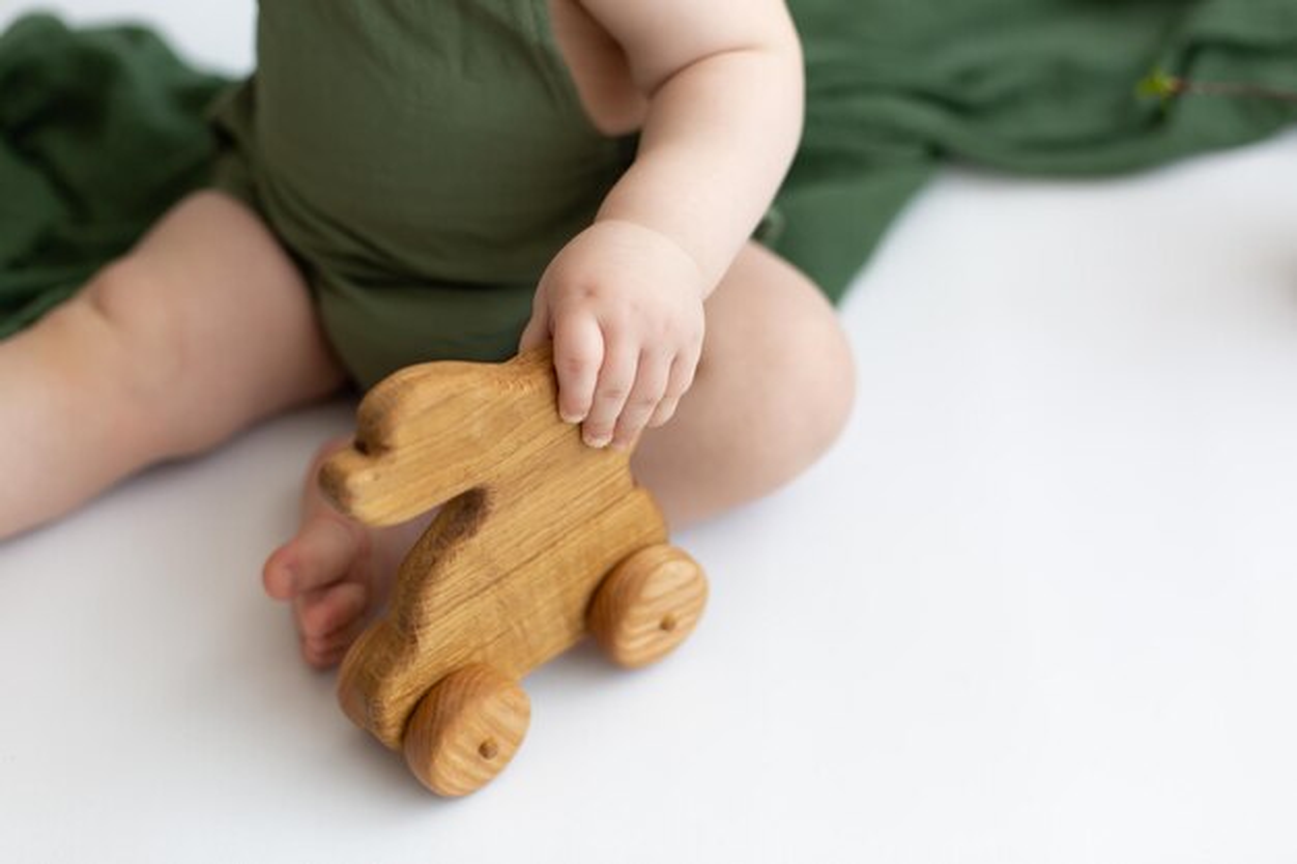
what is distance of the wooden toy at column 494, row 560 to the camera
Give it in cm. No need to be exact. Don't use digits. -> Ninety-one centimetres.
